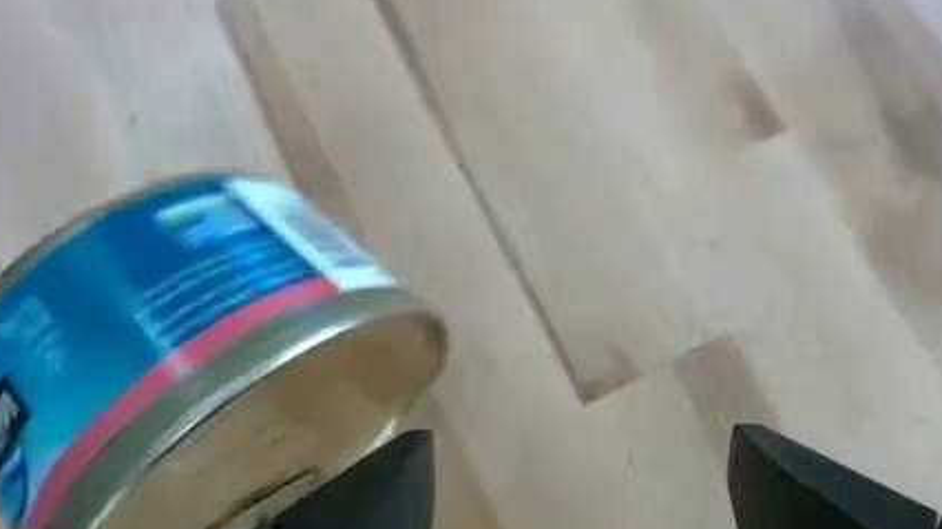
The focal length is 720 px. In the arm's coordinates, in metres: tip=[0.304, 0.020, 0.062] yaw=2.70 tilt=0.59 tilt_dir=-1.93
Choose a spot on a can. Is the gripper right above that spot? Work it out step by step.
Can: at (195, 353)
Spot straight below the gripper: (586, 485)
Error right in the picture ≈ -0.060 m
Error up in the picture ≈ 0.016 m
Picture right, in the arm's axes = (cos(yaw), sin(yaw)) = (cos(2.70), sin(2.70)) = (-0.904, 0.427)
Picture up, in the arm's axes = (-sin(yaw), cos(yaw)) = (-0.427, -0.904)
Move = error right · picture right + error up · picture up = -0.060 · (-0.904, 0.427) + 0.016 · (-0.427, -0.904) = (0.047, -0.040) m
Goal = tip + move = (0.304, 0.020) + (0.047, -0.040) = (0.351, -0.020) m
Distance to move = √(0.047² + (-0.040)²) = 0.062 m
Lined up (within 0.02 m)? 0.062 ≥ 0.02, so no
